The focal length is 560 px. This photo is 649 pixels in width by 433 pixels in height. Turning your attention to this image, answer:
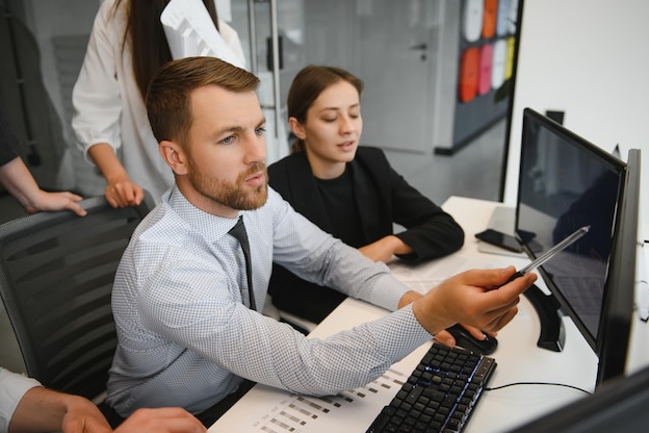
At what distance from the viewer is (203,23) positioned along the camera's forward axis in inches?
62.8

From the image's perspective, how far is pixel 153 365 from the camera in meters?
1.09

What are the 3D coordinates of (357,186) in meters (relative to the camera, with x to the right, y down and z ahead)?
(0.10, -0.09, 1.79)

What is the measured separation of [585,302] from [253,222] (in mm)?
696

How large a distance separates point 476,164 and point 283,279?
2.51 metres

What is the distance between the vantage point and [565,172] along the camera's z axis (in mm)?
1192

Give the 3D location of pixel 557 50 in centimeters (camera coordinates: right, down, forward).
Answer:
(96, -68, 231)

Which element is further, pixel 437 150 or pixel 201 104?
pixel 437 150

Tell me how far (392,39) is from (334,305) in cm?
250

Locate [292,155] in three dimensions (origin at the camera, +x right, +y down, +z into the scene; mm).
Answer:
(-99, -190, 1754)

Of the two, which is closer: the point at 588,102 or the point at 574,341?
the point at 574,341

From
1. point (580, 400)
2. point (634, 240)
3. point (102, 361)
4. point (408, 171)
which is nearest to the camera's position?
point (580, 400)

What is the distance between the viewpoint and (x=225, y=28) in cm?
184

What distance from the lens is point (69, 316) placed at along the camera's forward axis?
125 centimetres

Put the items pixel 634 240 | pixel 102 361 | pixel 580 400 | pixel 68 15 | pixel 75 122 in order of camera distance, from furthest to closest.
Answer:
1. pixel 68 15
2. pixel 75 122
3. pixel 102 361
4. pixel 634 240
5. pixel 580 400

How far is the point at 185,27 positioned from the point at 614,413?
1502 millimetres

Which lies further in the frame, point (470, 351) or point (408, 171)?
point (408, 171)

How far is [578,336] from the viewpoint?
46.3 inches

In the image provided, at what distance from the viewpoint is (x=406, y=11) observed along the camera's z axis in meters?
3.41

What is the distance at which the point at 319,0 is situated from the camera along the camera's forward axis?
3296 millimetres

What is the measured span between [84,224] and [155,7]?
27.3 inches

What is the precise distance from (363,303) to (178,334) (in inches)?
20.0

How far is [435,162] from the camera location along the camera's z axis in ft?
12.6
